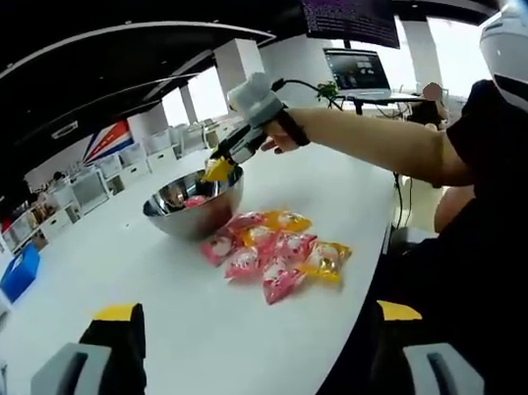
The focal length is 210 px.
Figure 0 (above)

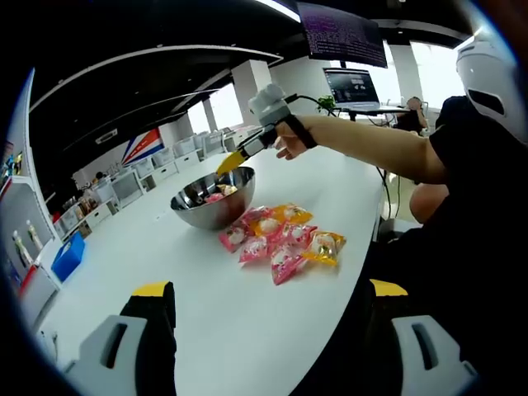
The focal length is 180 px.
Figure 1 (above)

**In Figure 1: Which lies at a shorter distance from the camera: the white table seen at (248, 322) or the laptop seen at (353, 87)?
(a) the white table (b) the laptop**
a

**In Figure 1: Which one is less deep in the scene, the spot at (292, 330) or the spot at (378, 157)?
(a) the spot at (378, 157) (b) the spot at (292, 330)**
b

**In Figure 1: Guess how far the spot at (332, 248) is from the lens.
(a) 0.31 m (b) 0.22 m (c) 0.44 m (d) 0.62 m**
b

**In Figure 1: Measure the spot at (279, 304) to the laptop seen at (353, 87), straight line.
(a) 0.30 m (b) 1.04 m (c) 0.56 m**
b

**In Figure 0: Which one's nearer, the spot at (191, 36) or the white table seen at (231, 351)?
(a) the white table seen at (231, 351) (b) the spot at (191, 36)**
a

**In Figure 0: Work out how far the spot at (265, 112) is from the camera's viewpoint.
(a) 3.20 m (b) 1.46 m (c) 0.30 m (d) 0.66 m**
c

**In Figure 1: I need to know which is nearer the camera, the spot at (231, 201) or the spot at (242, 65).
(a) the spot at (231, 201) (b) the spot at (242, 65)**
a

